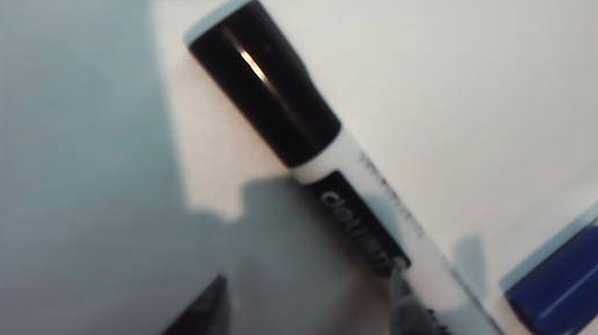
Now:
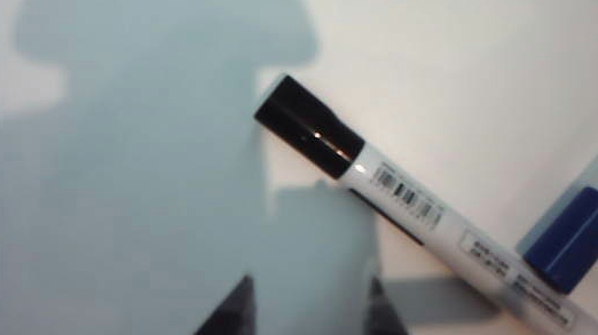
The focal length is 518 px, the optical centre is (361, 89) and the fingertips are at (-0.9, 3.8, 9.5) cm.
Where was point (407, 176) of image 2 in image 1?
[384, 178]
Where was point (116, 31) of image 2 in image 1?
out of view
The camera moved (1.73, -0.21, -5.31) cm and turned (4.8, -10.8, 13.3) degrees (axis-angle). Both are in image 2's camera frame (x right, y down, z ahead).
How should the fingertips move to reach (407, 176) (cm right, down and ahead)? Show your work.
Match in image 1: (384, 178)
Lens distortion: small
Without the rotation = (384, 178) rotated by (-4.8, 10.8, -13.3) degrees = (511, 207)
Disparity in x = 511 - 407 = 104 px
Pixels from centre = 511 - 361 = 150 px
Depth = (focal length · move right - pixels from centre · move ahead) / disparity = (518 · 1.73 - 150 · (-5.31)) / 104 = (896.14 - (-796.5)) / 104 = 1692.64 / 104 = 16.3 cm
Right of the camera = (x - centre x) · depth / focal length = (407 - 361) · 16.3 / 518 = 1.4 cm
Down from the camera = (y - centre y) · depth / focal length = (176 - 89) · 16.3 / 518 = 2.7 cm
From the fingertips = (right, down, depth) - fingertips = (1.4, 2.7, 16.3) - (-0.9, 3.8, 9.5) = (2.3, -1.1, 6.8) cm
Would the fingertips close on that exact spot? no
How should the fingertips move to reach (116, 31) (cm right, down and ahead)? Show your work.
Match in image 1: out of view, so can't triangulate
Depth ≈ 15.4 cm
Right of the camera = (x - centre x) · depth / focal length = (116 - 361) · 15.4 / 518 = -7.3 cm
Down from the camera = (y - centre y) · depth / focal length = (31 - 89) · 15.4 / 518 = -1.7 cm
From the fingertips = (right, down, depth) - fingertips = (-7.3, -1.7, 15.4) - (-0.9, 3.8, 9.5) = (-6.4, -5.5, 5.9) cm
Would the fingertips close on that exact spot? no
